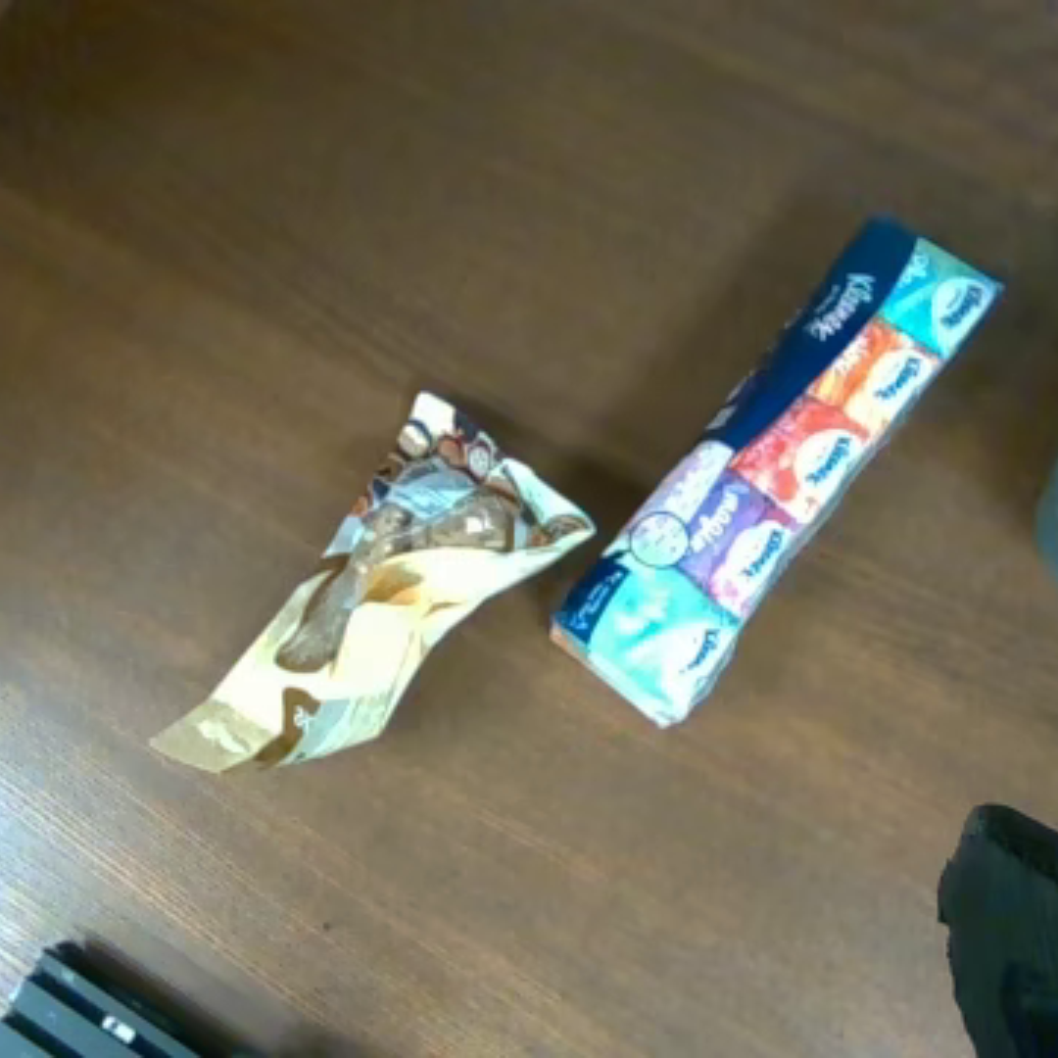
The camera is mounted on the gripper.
**For grasp planning: is the width of the colourful tissue pack at <665, 598> less than 1 in? Answer in JSON.**
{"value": false}

**If the gold snack wrapper at <456, 527> stays put, which way does the colourful tissue pack at <665, 598> go to reach it, right or left? Answer in JSON.**
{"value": "left"}

